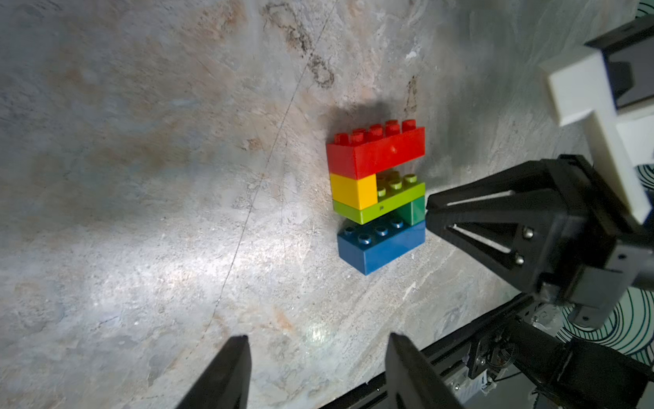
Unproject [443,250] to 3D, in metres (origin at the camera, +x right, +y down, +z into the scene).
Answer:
(0.125, 0.046, 0.290)

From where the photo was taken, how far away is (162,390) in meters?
0.155

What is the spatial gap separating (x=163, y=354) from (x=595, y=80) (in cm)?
27.2

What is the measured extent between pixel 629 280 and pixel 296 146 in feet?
0.658

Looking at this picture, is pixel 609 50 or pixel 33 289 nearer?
pixel 33 289

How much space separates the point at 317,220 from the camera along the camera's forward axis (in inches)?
7.46

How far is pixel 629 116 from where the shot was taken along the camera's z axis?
0.141m

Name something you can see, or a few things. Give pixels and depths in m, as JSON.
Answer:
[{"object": "red brick", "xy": [377, 154], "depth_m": 0.170}, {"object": "dark green brick", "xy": [414, 210], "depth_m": 0.202}, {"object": "yellow brick", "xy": [351, 191], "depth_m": 0.173}, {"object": "lime brick", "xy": [373, 210], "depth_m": 0.180}, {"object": "blue brick", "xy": [384, 247], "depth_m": 0.193}]

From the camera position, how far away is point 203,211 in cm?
14.5

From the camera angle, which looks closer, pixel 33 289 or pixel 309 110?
pixel 33 289

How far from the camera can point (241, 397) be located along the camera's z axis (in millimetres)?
86

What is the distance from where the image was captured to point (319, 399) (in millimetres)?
236

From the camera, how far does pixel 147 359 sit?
0.146 meters

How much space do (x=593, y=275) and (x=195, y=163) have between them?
0.758 ft

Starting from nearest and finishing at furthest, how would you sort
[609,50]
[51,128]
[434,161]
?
1. [51,128]
2. [609,50]
3. [434,161]

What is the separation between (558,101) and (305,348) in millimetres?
224

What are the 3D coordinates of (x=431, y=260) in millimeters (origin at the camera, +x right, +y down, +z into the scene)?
(109, 54, 282)

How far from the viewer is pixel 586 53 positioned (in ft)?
0.460
